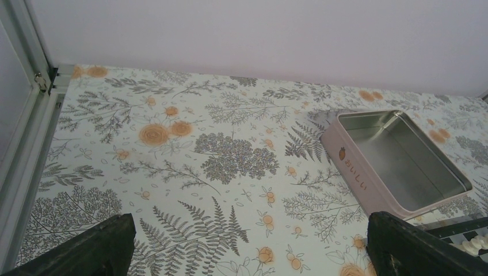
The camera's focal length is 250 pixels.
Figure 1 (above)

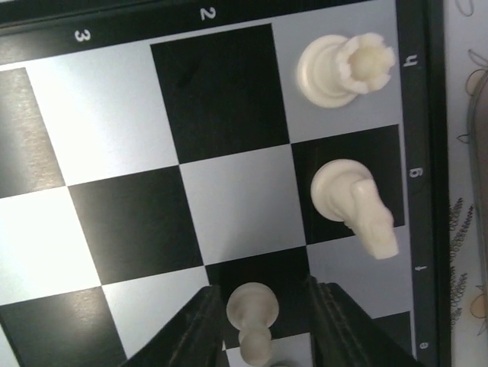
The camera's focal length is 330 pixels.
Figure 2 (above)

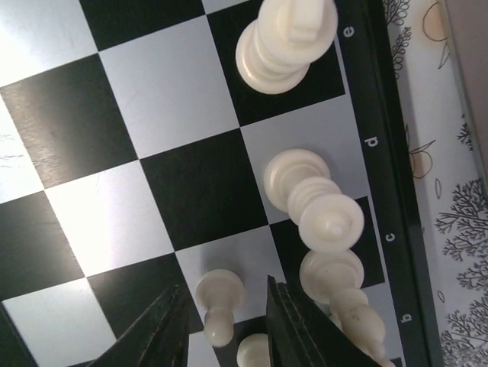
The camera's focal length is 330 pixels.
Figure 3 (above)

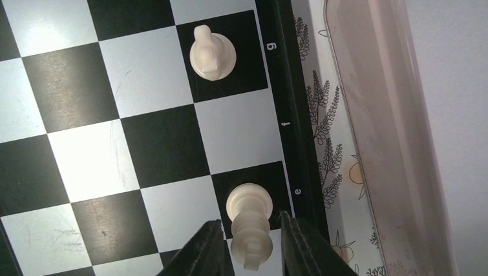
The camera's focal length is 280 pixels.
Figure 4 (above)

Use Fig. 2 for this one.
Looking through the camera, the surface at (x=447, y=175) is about 95 millimeters away.
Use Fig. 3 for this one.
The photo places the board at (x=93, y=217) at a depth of 101 millimeters.
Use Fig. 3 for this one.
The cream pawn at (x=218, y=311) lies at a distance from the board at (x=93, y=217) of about 48 millimeters.
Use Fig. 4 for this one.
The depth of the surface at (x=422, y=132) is 80 millimeters.
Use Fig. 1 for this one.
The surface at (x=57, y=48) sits 393 millimeters from the camera.
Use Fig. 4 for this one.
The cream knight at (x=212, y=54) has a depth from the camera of 84 millimeters.
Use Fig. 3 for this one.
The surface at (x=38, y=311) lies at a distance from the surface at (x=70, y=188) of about 47 millimeters.
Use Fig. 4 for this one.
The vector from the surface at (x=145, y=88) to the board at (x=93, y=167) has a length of 41 millimeters.
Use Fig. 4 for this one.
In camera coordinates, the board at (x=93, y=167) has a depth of 121 millimeters.
